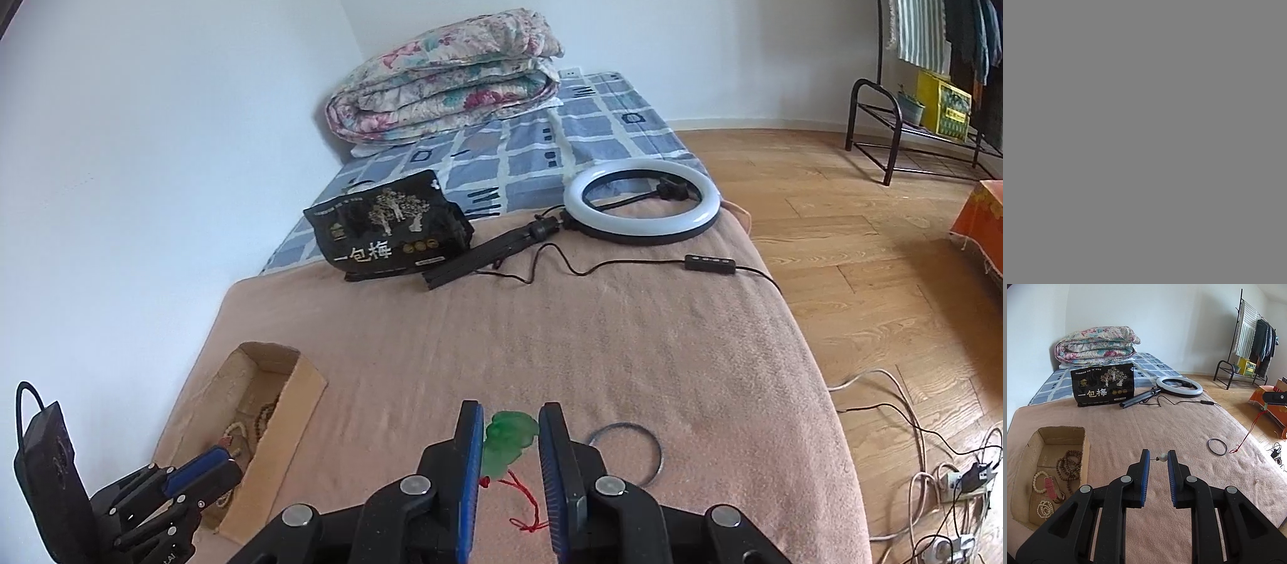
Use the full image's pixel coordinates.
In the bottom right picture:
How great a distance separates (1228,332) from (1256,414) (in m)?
1.49

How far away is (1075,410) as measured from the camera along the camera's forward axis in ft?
1.51

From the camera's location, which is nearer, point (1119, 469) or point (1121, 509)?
point (1121, 509)

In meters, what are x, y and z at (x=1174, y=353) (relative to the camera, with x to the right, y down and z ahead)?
(0.380, -0.984, 1.646)

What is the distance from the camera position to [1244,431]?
1.430 feet

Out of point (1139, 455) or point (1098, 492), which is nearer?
point (1098, 492)

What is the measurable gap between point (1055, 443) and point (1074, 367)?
34.01 inches

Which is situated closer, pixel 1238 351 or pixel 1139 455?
pixel 1139 455

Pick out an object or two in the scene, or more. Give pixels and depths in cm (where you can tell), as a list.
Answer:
- folded floral quilt [1097,345]: 90.4 cm
- small pearl pin [1163,457]
- ring light [1179,386]
- cardboard box [1084,447]: 26.5 cm
- dark bangle [1217,447]
- black snack bag [1102,384]: 45.5 cm

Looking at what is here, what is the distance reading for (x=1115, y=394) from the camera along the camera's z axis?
48.5 centimetres

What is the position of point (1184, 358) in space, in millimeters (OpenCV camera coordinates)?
(531, -963, 1735)

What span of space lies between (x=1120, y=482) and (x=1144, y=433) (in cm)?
32.1

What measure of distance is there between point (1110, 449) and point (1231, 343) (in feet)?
8.40

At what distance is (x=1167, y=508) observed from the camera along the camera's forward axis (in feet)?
0.75

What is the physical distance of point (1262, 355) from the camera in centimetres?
130.6

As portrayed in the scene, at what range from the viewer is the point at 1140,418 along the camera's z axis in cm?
45.2

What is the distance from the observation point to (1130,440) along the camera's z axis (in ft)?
1.22

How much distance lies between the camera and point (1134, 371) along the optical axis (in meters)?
0.87
